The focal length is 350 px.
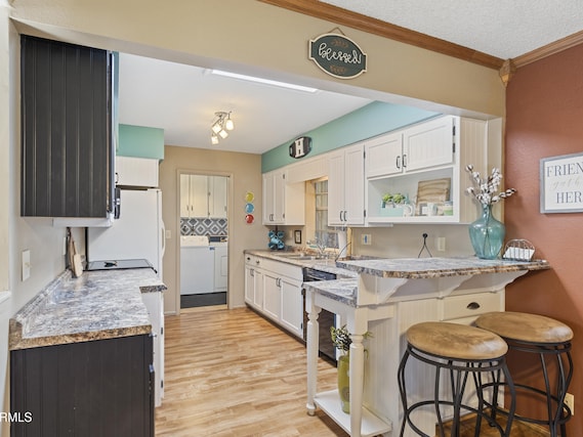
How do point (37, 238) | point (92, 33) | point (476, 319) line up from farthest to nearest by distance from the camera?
point (476, 319), point (37, 238), point (92, 33)

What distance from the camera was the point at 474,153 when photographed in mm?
2408

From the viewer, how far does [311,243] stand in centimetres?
472

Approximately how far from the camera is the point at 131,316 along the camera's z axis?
142cm

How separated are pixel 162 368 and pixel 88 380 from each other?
1.37m

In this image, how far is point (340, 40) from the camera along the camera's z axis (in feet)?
5.84

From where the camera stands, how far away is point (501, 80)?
2.37 metres

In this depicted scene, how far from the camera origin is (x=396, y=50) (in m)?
1.95

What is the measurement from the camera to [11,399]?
113 cm

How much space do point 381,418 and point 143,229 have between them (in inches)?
108

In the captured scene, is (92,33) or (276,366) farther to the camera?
(276,366)

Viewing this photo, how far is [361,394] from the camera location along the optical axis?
1.94 m

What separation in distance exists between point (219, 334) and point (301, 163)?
2289 millimetres

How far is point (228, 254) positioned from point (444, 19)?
164 inches

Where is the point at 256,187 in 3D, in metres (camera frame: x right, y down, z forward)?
(-0.55, -0.48, 5.43)

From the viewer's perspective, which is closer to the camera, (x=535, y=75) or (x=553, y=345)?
(x=553, y=345)

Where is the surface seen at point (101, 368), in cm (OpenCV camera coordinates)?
(-67, 53, 121)

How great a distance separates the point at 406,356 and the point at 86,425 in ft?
4.62

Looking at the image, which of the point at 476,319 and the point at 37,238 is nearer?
the point at 37,238

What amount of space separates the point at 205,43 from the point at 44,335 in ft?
4.24

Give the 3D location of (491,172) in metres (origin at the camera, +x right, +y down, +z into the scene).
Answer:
(1.38, -0.32, 2.41)

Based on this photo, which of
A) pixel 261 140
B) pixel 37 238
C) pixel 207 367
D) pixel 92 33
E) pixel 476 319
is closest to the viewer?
pixel 92 33

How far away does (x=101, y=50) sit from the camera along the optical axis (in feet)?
5.08
